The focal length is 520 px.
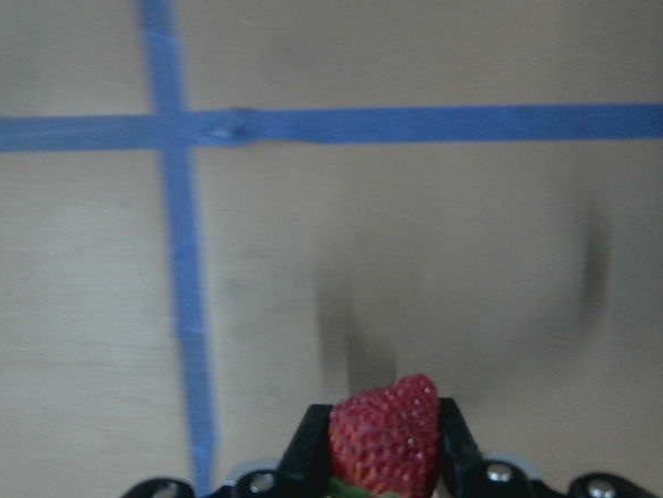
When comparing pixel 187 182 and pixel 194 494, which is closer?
pixel 194 494

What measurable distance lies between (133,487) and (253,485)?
0.267 ft

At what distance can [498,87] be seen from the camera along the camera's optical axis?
148 millimetres

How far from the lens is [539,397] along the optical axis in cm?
16.6

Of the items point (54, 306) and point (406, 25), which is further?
point (54, 306)

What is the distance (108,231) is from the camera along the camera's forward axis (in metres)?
0.161

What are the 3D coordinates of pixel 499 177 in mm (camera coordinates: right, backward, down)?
(50, -153, -21)

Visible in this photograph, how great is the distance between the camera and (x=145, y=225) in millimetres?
160

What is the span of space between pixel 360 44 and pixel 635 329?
0.121 m

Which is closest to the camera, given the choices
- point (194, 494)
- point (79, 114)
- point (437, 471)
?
point (194, 494)

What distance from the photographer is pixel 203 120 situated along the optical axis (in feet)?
0.502

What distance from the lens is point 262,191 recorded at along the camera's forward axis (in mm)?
157

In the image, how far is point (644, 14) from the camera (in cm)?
14.3

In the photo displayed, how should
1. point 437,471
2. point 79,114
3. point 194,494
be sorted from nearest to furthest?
point 194,494 < point 437,471 < point 79,114

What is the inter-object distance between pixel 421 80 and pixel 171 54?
0.072 meters

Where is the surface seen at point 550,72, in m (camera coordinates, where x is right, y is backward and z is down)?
(0.062, -0.147, -0.050)

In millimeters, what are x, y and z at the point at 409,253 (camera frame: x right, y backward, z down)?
(24, -159, 1)

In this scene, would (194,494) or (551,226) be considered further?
(551,226)

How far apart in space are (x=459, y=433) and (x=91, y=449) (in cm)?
12.3

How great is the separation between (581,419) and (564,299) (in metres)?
0.041

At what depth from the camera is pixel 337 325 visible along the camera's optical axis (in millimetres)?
164

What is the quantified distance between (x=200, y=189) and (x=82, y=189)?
0.036 metres

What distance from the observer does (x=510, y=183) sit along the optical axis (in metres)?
0.154
